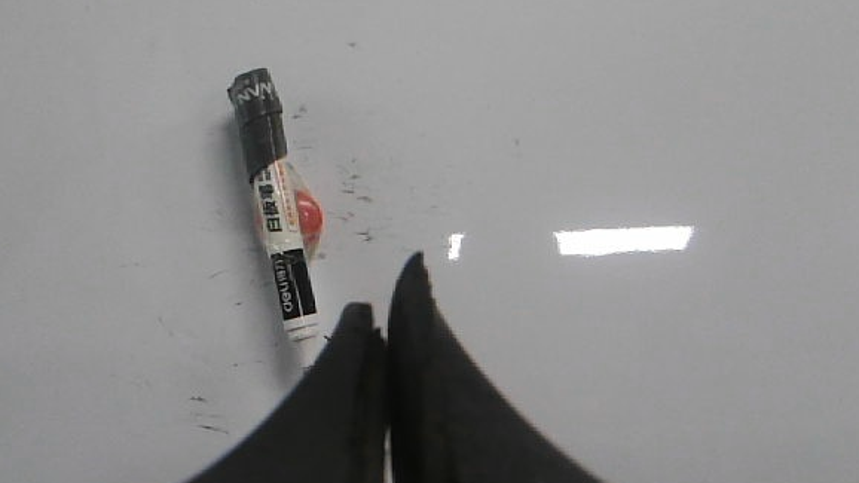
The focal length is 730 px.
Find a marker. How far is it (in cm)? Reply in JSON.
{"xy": [254, 100], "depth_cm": 31.4}
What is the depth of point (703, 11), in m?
0.350
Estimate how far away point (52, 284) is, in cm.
33.3
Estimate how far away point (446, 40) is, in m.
0.349
